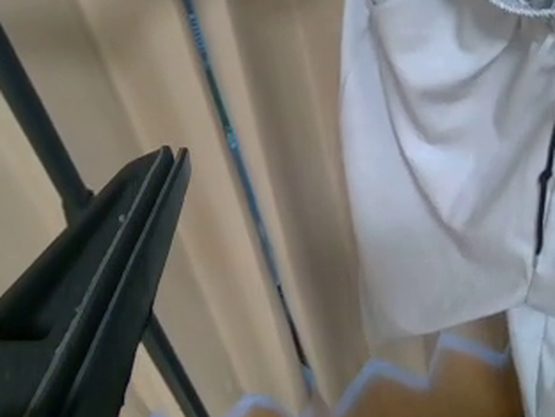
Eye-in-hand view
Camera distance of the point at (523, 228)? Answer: Roughly 51.4 centimeters
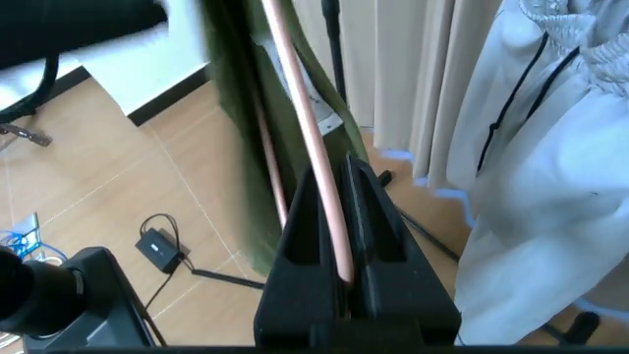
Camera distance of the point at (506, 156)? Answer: Roughly 34.8 centimeters
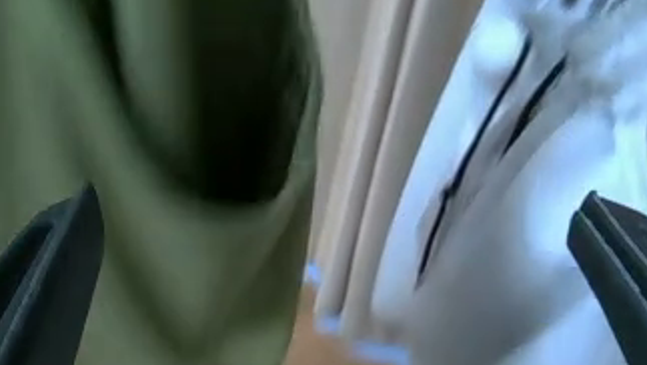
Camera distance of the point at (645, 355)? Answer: Roughly 11.9 centimeters
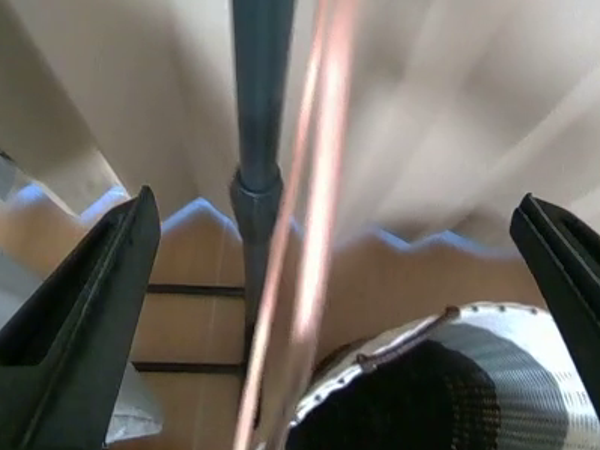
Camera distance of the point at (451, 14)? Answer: Roughly 48.6 centimeters
